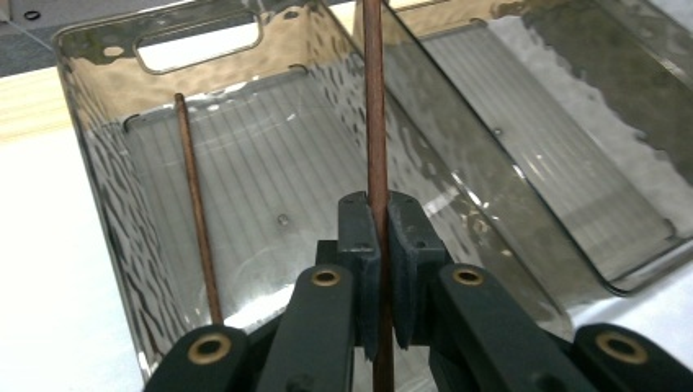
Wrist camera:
**Give me the depth of the spot at (80, 239).**
8.4 inches

**Give me the depth of the spot at (504, 61).**
12.9 inches

**Give me the depth of the spot at (625, 262).**
9.6 inches

**Give me the depth of the spot at (455, 133).**
8.4 inches

